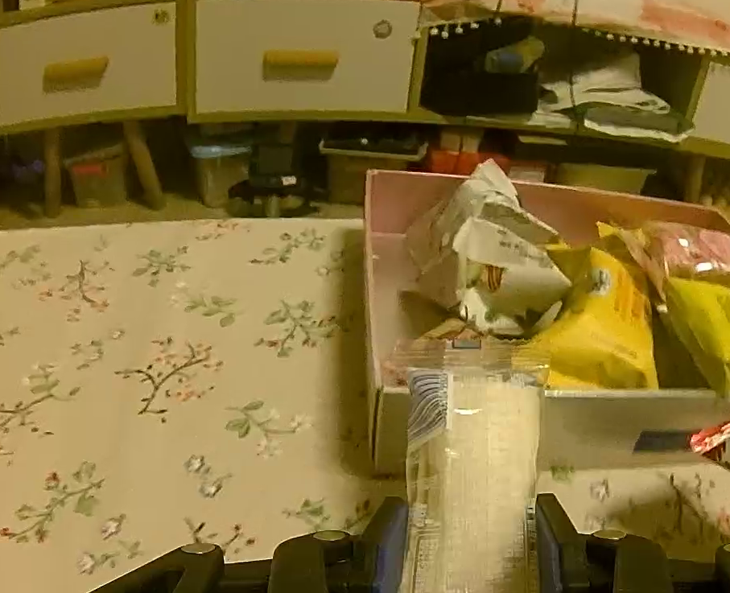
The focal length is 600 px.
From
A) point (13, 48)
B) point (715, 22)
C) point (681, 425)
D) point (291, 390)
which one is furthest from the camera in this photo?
point (715, 22)

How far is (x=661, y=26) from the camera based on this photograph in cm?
91.3

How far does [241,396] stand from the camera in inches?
10.58

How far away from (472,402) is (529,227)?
0.184 metres

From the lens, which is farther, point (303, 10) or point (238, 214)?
point (238, 214)

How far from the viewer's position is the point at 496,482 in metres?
0.139

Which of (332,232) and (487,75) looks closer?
(332,232)

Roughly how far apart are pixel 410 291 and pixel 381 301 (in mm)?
19

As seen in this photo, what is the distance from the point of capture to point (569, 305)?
0.263m

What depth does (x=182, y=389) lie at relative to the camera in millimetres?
271

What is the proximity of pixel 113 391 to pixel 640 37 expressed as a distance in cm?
100.8

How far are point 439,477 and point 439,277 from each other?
167mm

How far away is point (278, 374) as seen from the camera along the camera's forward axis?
0.281 metres

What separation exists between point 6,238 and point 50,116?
679mm

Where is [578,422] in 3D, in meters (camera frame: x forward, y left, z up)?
(0.215, -0.081, -0.047)

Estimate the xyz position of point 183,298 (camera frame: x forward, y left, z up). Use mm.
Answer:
(328, 103, 1)

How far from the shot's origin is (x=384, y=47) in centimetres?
91.7

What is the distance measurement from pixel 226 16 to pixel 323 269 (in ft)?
2.288

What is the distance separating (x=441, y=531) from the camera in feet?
0.437

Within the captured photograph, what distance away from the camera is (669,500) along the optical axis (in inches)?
8.54

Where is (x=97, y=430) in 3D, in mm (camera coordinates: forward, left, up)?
(249, 123, -56)

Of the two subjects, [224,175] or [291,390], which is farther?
[224,175]

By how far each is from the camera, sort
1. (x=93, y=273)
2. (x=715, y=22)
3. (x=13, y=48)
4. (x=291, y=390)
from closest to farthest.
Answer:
(x=291, y=390) → (x=93, y=273) → (x=13, y=48) → (x=715, y=22)
